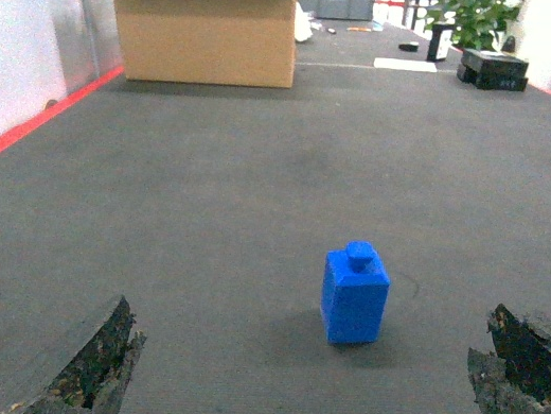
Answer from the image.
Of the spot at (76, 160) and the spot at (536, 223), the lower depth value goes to the spot at (536, 223).
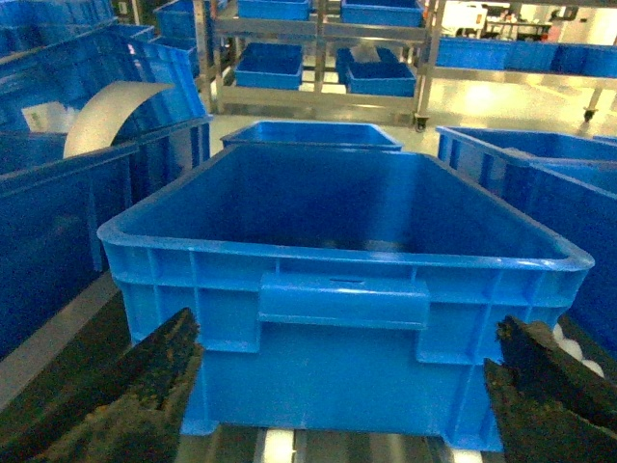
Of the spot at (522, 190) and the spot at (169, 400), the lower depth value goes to the spot at (169, 400).
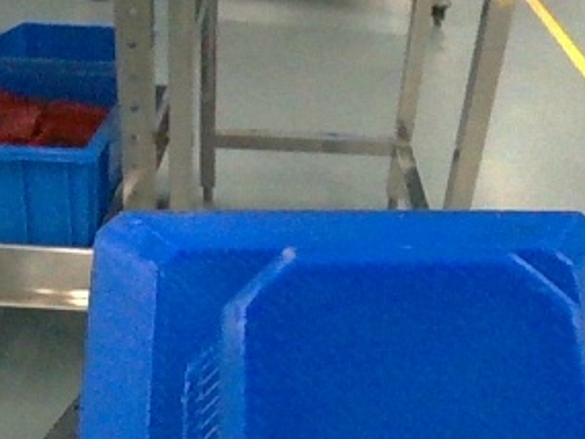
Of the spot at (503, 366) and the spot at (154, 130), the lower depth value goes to the spot at (503, 366).
